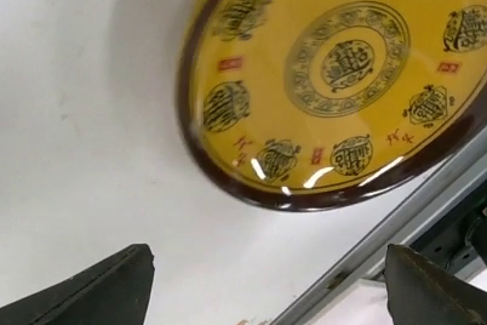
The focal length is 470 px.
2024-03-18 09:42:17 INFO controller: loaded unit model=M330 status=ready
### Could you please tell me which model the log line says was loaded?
The log line says the loaded model was M330.

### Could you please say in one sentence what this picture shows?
The picture shows a decorated yellow plate with a brown rim on a white surface, seen from above between two dark gripper fingers.

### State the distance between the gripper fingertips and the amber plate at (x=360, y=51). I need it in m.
roughly 0.103 metres

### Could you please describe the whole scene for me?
A glossy yellow plate with a dark brown rim and black and red decorations rests on a white surface. Two dark gripper fingers reach in from the bottom corners. A grey metallic strip runs diagonally along the lower right, with some dark equipment beyond it.

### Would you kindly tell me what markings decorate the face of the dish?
Black ornamental emblems and small red characters

